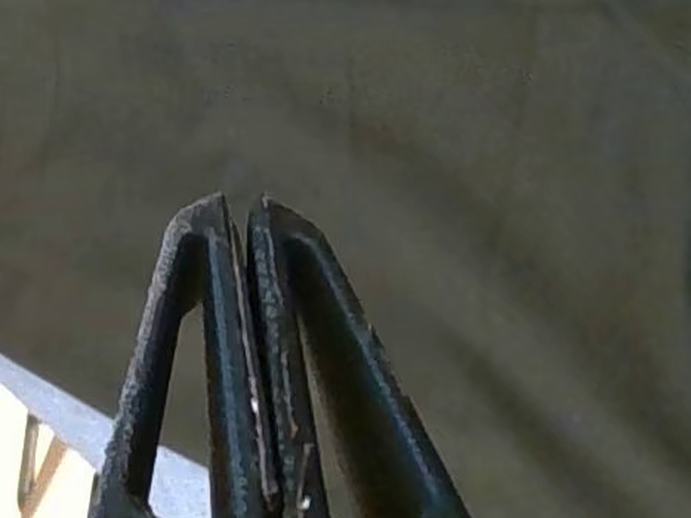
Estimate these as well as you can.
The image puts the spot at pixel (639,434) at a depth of 0.230 metres.
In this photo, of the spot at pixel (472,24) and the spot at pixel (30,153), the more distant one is the spot at pixel (30,153).
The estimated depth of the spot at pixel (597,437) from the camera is 0.235 metres.
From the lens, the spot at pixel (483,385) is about 0.249 metres away.
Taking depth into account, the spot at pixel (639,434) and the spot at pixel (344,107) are 0.106 metres apart.
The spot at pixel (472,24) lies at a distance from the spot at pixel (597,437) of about 0.100 metres.
